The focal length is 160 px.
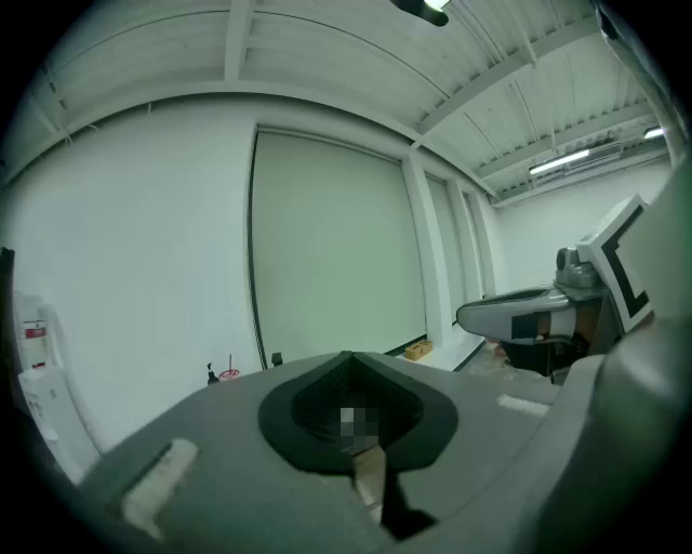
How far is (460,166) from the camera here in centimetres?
178.4

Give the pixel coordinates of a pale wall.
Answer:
(130, 250)

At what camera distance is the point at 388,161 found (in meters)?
1.504

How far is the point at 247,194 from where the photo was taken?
0.858 meters

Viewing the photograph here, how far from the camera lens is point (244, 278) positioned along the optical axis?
76.0 centimetres

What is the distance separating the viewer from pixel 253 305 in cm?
91.9

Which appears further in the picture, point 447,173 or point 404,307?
point 447,173

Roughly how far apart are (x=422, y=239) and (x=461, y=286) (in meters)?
0.983

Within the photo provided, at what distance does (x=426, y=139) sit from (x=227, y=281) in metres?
2.185

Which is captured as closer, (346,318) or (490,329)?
(490,329)

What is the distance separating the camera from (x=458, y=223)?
77.25 inches

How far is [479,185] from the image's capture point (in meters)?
2.318

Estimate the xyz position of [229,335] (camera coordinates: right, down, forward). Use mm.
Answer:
(-571, 301, 665)

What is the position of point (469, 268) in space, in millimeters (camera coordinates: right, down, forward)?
(1658, -75, 1888)

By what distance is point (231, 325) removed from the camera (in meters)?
0.677

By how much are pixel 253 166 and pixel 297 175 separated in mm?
330

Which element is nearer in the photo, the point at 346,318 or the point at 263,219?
the point at 263,219

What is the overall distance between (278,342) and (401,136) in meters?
2.235
